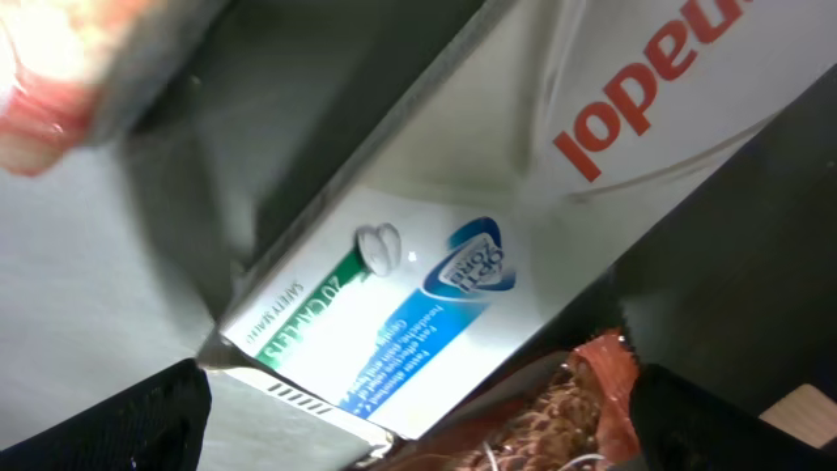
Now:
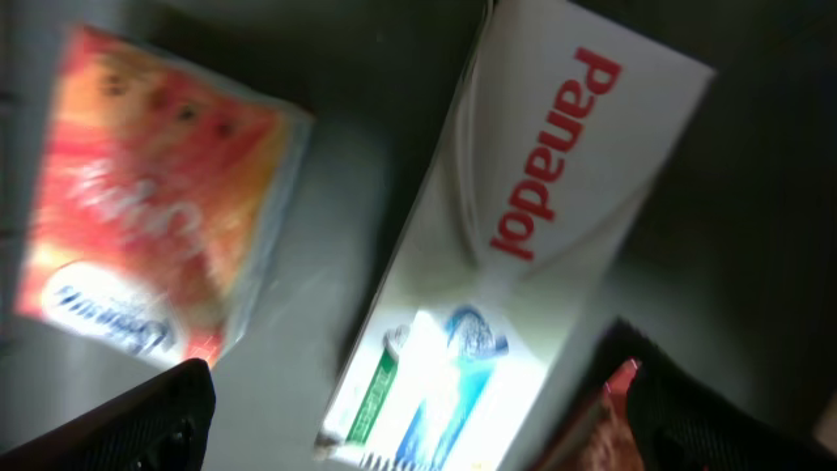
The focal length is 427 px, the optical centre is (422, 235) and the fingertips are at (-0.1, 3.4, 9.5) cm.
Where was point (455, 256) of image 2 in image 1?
[503, 146]
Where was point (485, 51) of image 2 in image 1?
out of view
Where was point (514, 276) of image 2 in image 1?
[564, 196]
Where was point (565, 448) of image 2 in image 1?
[487, 399]
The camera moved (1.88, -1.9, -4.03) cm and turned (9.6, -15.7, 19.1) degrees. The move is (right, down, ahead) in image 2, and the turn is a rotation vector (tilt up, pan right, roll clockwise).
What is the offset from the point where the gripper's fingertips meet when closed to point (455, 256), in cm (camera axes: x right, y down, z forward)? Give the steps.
Match in image 1: (503, 146)
Lens distortion: small
Without the rotation = (503, 146) rotated by (-9.6, 15.7, -19.1) degrees = (603, 171)
Disparity in x = 603 − 455 = 148 px
Pixels from centre = 603 − 422 = 181 px
Depth = (focal length × move right − pixels from centre × move ahead) / disparity = (427 × 1.88 − 181 × (-4.03)) / 148 = (802.76 − (-729.43)) / 148 = 1532.19 / 148 = 10.4 cm
Right of the camera = (x − centre x) × depth / focal length = (455 − 422) × 10.4 / 427 = 0.8 cm
Down from the camera = (y − centre y) × depth / focal length = (256 − 235) × 10.4 / 427 = 0.5 cm
Offset = (right, down, depth) − fingertips = (0.8, 0.5, 10.4) − (-0.1, 3.4, 9.5) = (0.9, -2.9, 0.9) cm
Is that point where the fingertips would close? no
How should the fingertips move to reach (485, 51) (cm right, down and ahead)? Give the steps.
Match in image 1: out of view, so can't triangulate
Depth ≈ 10.1 cm
Right of the camera = (x − centre x) × depth / focal length = (485 − 422) × 10.1 / 427 = 1.5 cm
Down from the camera = (y − centre y) × depth / focal length = (51 − 235) × 10.1 / 427 = -4.4 cm
Offset = (right, down, depth) − fingertips = (1.5, -4.4, 10.1) − (-0.1, 3.4, 9.5) = (1.6, -7.8, 0.6) cm
Is that point where the fingertips would close? no
